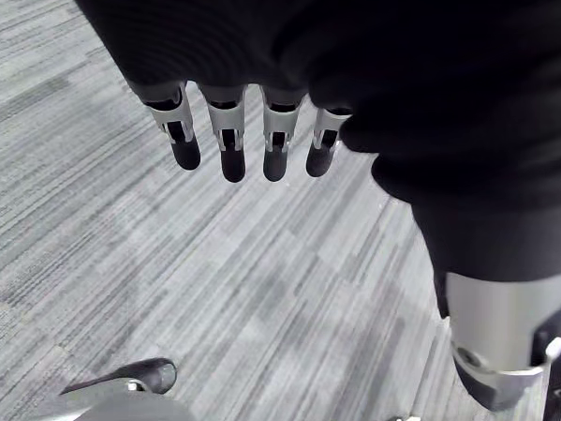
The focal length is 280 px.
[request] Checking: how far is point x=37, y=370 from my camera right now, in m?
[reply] 0.450 metres.
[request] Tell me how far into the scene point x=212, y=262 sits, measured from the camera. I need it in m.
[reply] 0.608 metres.
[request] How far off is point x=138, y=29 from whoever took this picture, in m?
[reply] 0.071 metres.
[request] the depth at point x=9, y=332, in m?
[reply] 0.453 metres.
